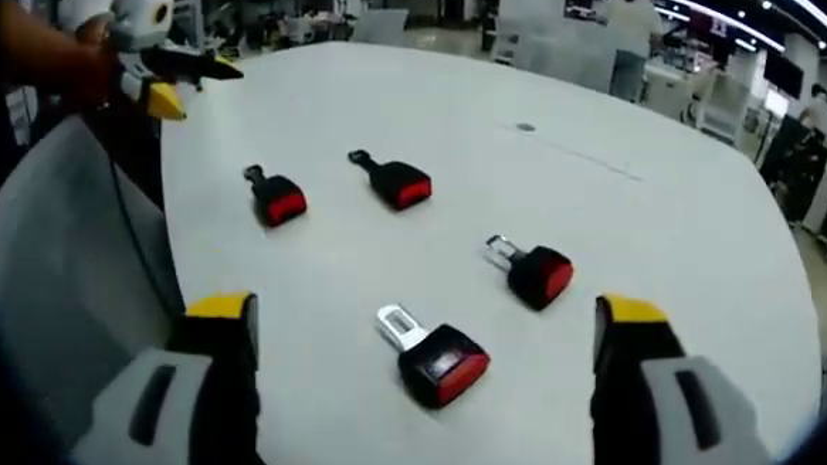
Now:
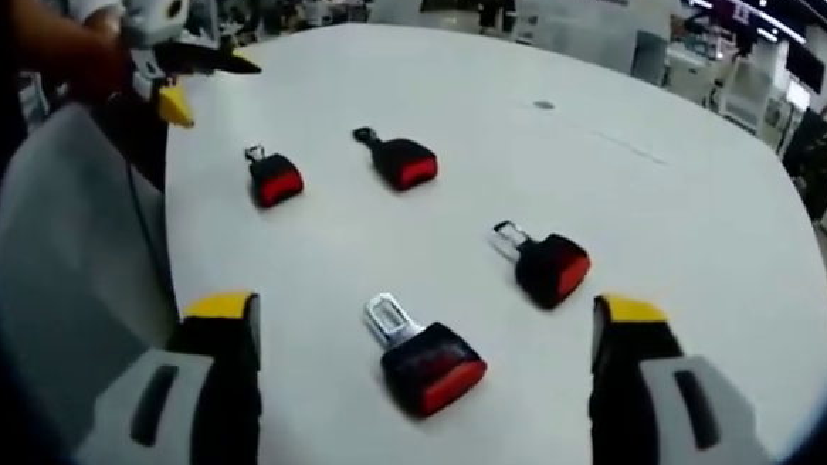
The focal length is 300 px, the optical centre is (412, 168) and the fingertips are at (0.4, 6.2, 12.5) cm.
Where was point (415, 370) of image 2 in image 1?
[428, 366]
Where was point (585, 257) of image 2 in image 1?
[568, 265]
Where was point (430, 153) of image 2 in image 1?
[424, 176]
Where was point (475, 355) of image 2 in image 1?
[480, 349]
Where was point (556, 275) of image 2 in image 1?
[544, 281]
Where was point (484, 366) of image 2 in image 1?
[488, 359]
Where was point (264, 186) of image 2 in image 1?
[269, 206]
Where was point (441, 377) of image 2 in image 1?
[452, 370]
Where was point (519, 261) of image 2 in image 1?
[511, 270]
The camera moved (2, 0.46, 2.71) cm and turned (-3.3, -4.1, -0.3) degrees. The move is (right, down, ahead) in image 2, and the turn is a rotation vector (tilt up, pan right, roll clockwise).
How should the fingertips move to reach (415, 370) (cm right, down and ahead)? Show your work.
Match in image 1: (428, 366)
Lens distortion: too large to triangulate
Depth by eye ~ 13.6 cm
Right of the camera ~ 0.1 cm
Down from the camera ~ 11.0 cm
From the fingertips = (right, down, depth) - fingertips = (0.1, 11.0, 13.6) - (0.4, 6.2, 12.5) = (-0.3, 4.8, 1.1) cm
Would the fingertips close on that exact spot? no
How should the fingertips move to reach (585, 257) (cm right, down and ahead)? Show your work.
Match in image 1: (568, 265)
Lens distortion: too large to triangulate
Depth by eye ~ 19.3 cm
Right of the camera ~ 13.0 cm
Down from the camera ~ 6.7 cm
From the fingertips = (right, down, depth) - fingertips = (13.0, 6.7, 19.3) - (0.4, 6.2, 12.5) = (12.6, 0.5, 6.8) cm
Would the fingertips close on that exact spot? no
